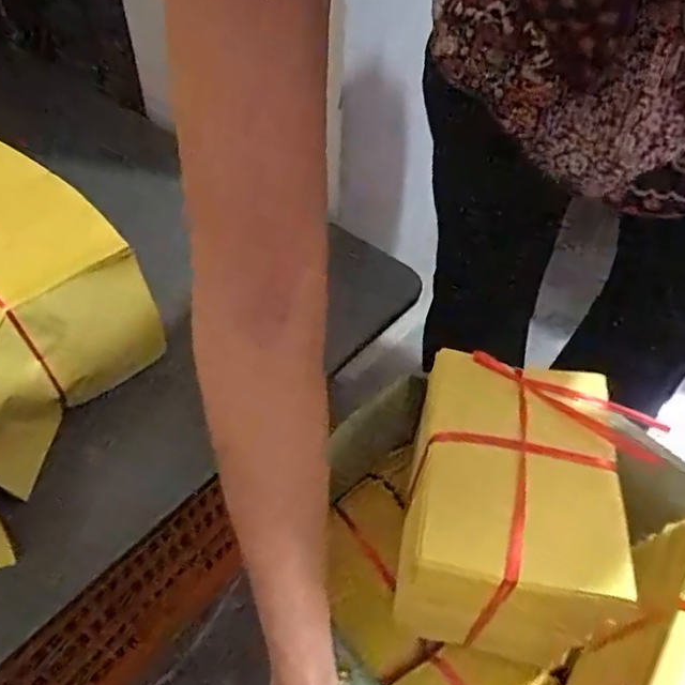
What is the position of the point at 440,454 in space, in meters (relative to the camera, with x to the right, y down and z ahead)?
(0.061, 0.070, 0.400)

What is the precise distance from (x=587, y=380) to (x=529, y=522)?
123 millimetres

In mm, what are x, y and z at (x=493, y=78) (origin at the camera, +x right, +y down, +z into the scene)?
(127, -223, 543)

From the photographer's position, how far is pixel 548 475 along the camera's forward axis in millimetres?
388

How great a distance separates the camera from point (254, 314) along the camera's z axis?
1.065ft

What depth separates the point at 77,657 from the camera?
0.734m

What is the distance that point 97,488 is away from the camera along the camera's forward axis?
0.715 m

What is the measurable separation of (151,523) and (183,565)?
0.074 metres

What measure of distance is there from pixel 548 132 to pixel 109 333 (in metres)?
0.457

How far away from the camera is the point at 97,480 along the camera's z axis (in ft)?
2.334

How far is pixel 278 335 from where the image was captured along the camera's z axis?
323 mm

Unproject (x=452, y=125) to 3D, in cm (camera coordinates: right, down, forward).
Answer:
(10.9, -21.6, 63.8)

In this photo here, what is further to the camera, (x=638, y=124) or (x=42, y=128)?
(x=42, y=128)

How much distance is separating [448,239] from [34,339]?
1.403 feet

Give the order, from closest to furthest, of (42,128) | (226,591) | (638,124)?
(638,124) < (42,128) < (226,591)

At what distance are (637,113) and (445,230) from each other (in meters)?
0.224

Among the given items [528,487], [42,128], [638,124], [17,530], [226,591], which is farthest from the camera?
[226,591]

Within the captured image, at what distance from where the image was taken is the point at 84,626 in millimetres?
733

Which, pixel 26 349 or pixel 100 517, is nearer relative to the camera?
pixel 26 349

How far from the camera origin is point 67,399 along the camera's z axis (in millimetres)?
630

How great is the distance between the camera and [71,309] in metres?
0.592

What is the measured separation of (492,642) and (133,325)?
1.505 feet

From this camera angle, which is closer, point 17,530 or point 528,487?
point 528,487
